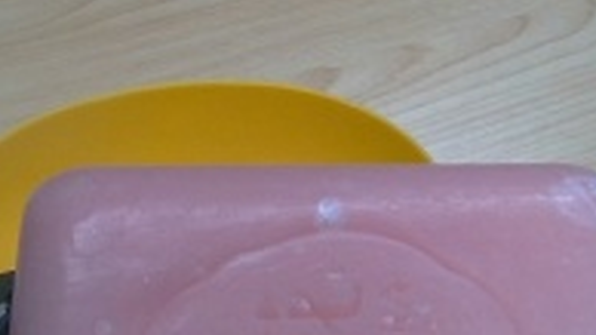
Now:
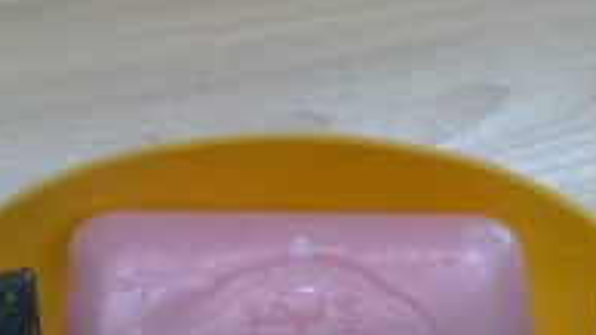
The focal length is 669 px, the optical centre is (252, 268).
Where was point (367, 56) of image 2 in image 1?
[235, 59]
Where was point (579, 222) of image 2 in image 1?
[366, 118]
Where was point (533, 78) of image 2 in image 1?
[357, 59]
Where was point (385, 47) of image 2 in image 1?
[247, 51]
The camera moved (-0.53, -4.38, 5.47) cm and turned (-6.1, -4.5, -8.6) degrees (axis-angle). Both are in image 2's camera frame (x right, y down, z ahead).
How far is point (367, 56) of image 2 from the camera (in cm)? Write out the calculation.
Same point in image 1: (235, 59)
Lens distortion: small
With the camera's turn undone = (235, 59) rotated by (6.1, 4.5, 8.6) degrees = (326, -19)
Parallax in y = -19 - 56 = -75 px
Pixels from centre = -19 - 268 = -287 px
Depth = (focal length * move down - pixels from centre * move ahead) / parallax = (669 * (-4.38) - (-287) * 5.47) / (-75) = (-2930.22 - (-1569.89)) / (-75) = -1360.33 / (-75) = 18.1 cm
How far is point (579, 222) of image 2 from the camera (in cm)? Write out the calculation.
Same point in image 1: (366, 118)
Lens distortion: small
With the camera's turn undone = (366, 118) rotated by (6.1, 4.5, 8.6) degrees = (453, 62)
Parallax in y = 62 - 222 = -160 px
Pixels from centre = 62 - 268 = -206 px
Depth = (focal length * move down - pixels from centre * move ahead) / parallax = (669 * (-4.38) - (-206) * 5.47) / (-160) = (-2930.22 - (-1126.82)) / (-160) = -1803.4 / (-160) = 11.3 cm
